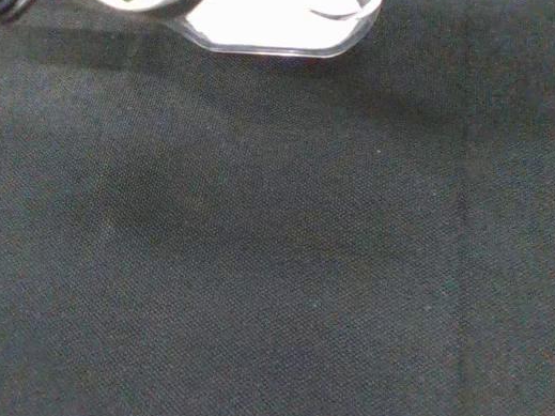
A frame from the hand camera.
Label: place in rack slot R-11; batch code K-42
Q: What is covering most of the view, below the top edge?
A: black cloth
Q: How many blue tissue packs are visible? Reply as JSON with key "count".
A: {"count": 0}
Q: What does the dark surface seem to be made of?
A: It seems to be made of woven fabric.
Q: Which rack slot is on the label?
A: The label gives rack slot R-11.
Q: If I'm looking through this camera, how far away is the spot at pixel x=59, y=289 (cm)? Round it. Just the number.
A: 15
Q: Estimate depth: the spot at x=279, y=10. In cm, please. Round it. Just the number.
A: 18
